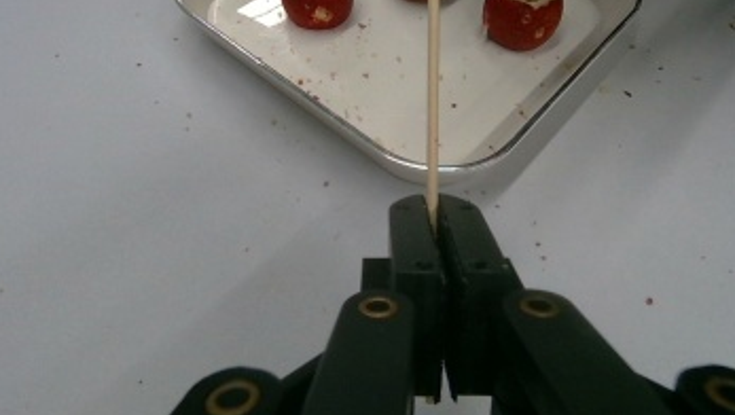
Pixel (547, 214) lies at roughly 151 mm from the camera.
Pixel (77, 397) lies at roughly 121 mm from the camera.
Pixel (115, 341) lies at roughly 128 mm from the camera.
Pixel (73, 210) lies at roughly 148 mm from the camera.
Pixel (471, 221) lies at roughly 89 mm from the camera.
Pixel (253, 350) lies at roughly 127 mm from the camera.
